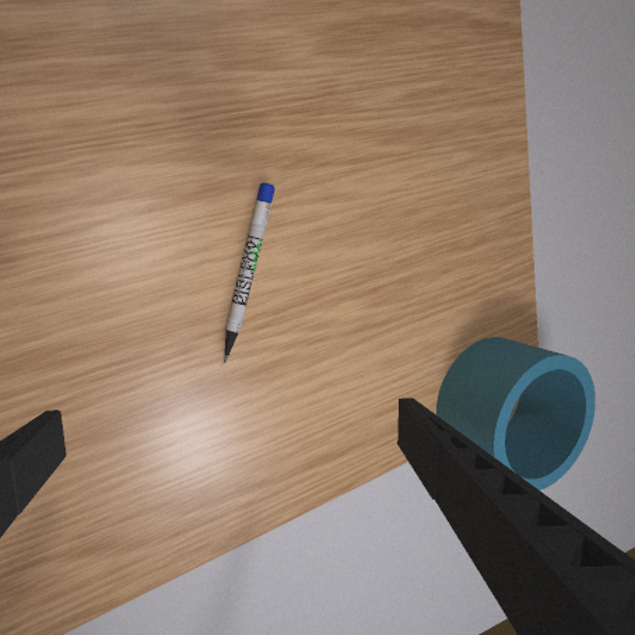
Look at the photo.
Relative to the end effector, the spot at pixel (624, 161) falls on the right.
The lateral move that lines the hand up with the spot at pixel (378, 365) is 8.9 cm to the right.
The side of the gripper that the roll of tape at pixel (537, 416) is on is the right.
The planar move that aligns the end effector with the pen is 0.4 cm to the right and 4.2 cm up.
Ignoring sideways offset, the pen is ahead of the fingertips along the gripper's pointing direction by 10.0 cm.
